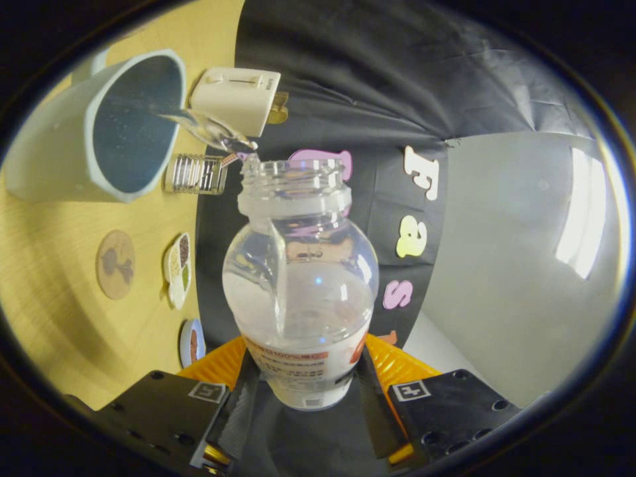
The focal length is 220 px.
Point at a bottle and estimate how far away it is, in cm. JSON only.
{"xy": [299, 269], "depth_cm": 7.4}
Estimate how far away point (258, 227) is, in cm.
7.7
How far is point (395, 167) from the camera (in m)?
1.052
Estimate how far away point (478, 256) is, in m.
1.214
